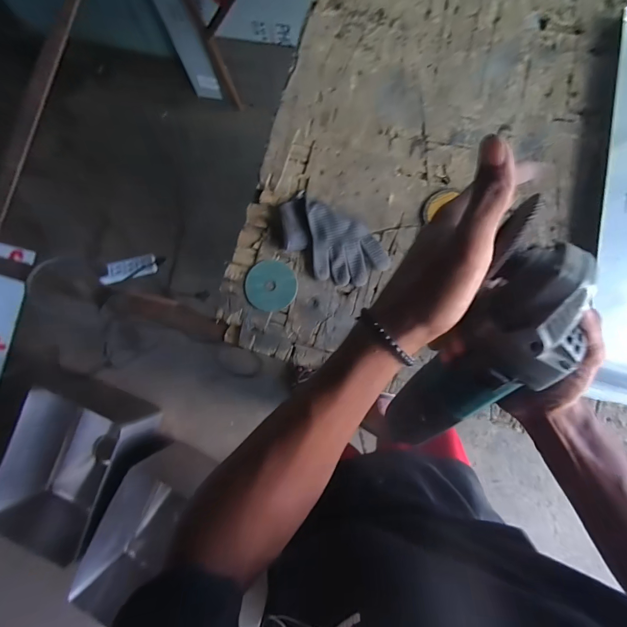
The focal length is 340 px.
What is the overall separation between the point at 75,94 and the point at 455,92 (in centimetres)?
157.0

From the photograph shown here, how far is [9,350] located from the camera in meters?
1.456

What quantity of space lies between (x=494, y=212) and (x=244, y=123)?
1.506 m

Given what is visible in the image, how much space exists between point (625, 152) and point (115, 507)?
65.25 inches

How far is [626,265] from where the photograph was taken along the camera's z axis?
516 mm

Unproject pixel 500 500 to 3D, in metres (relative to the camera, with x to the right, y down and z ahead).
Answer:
(0.691, 0.693, 1.253)

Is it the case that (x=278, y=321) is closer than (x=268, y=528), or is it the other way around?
(x=268, y=528)

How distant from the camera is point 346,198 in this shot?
0.593 m

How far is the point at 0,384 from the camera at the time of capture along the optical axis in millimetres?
1455

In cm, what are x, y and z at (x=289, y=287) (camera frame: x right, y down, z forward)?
(-4.2, -4.6, 58.9)

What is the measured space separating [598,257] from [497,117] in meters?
0.284

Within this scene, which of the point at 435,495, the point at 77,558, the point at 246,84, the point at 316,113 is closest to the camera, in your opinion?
the point at 435,495

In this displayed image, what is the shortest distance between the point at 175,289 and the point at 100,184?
2.046 ft

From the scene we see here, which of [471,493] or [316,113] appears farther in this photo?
[316,113]

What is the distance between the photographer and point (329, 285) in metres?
0.582

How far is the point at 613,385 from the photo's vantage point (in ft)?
1.691

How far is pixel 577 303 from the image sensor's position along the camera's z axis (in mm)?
211

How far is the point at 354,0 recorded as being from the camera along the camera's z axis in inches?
24.12

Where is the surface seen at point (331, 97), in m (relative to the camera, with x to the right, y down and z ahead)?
(0.032, -0.386, 0.606)

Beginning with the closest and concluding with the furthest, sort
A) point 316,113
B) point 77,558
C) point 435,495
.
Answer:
point 435,495 < point 316,113 < point 77,558

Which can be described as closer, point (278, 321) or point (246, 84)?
point (278, 321)

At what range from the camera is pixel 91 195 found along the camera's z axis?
1.524 meters

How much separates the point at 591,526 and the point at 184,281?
4.729 ft
